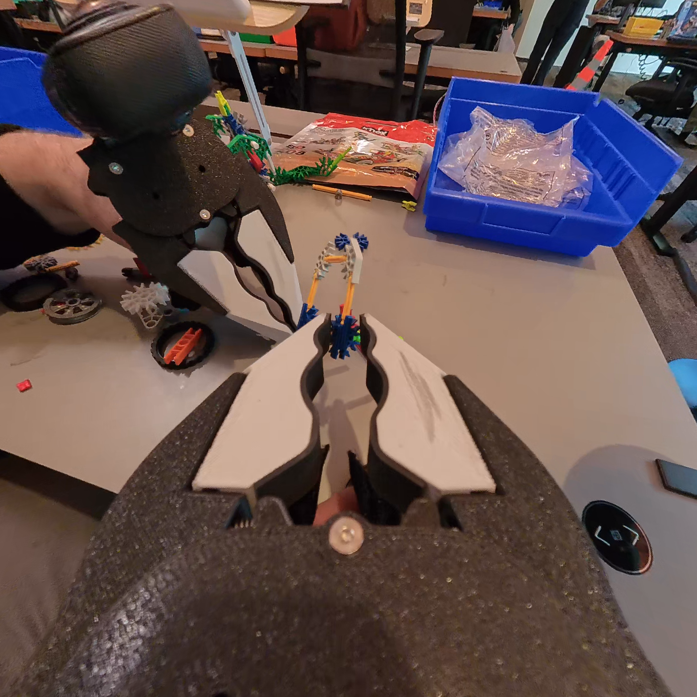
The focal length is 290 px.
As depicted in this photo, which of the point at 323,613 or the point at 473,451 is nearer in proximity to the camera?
the point at 323,613

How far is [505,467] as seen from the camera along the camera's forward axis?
0.07 m

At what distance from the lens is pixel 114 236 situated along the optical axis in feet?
0.65

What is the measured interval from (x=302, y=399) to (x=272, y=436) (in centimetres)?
1.5

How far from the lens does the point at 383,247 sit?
1.098ft

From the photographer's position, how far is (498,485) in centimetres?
6.4

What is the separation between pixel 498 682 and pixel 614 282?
0.40m

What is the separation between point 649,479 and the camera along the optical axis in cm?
18.5

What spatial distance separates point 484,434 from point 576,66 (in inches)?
235.23

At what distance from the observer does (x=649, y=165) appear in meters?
0.28

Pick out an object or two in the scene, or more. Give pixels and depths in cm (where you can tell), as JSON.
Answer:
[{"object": "blue bin", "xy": [528, 226], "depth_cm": 31.0}, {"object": "red parts bag", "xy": [358, 151]}, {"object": "phone", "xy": [679, 479], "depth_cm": 18.2}]

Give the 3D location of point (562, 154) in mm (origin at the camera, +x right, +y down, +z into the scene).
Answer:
(257, -233, 351)

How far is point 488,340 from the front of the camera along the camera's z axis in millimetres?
253

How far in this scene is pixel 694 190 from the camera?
5.293ft

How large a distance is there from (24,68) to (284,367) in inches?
24.06

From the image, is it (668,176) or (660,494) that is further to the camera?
(668,176)

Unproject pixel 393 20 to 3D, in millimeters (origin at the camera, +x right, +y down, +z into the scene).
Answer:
(160, -1169, 1043)

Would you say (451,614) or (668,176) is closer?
(451,614)
